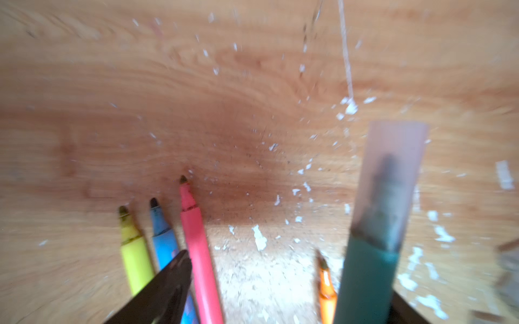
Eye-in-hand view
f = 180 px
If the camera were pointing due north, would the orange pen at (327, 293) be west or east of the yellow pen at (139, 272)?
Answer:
East.
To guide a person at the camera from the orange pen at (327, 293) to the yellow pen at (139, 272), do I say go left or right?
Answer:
Left.
